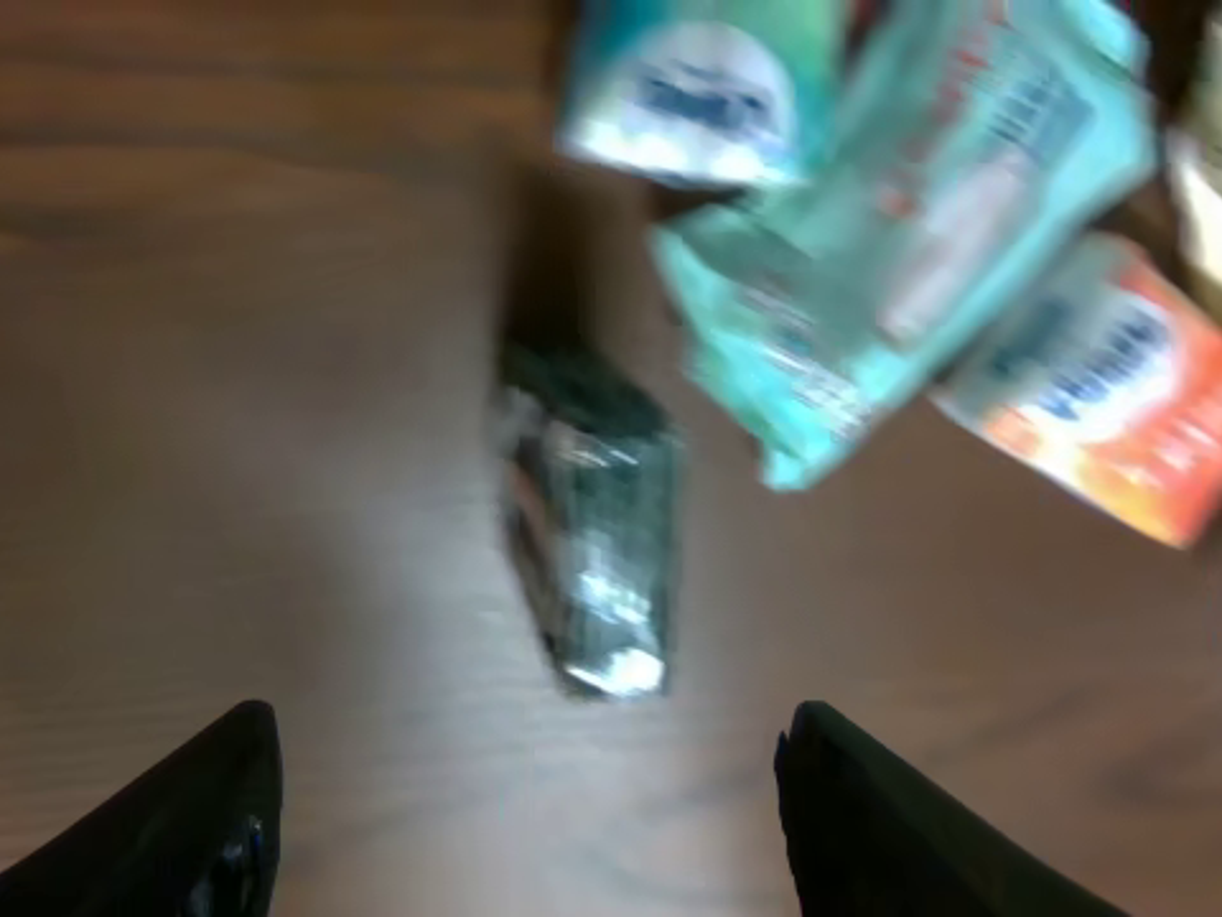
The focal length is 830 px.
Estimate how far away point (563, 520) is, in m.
0.166
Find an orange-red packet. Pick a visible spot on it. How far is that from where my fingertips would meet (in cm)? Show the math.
Where the fingertips would meet: at (518, 752), depth: about 9.5 cm
Orange-red packet: at (1106, 383), depth: about 18.0 cm
Ahead = object depth - fingertip depth = 18.0 - 9.5 = 8.5 cm
Right of the fingertips: about 12.8 cm
Down from the fingertips: about -5.1 cm
Distance = sqrt(ahead^2 + right^2 + down^2) = sqrt(8.5^2 + 12.8^2 + (-5.1)^2) = 16.2 cm
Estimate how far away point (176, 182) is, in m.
0.184
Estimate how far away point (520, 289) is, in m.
0.201
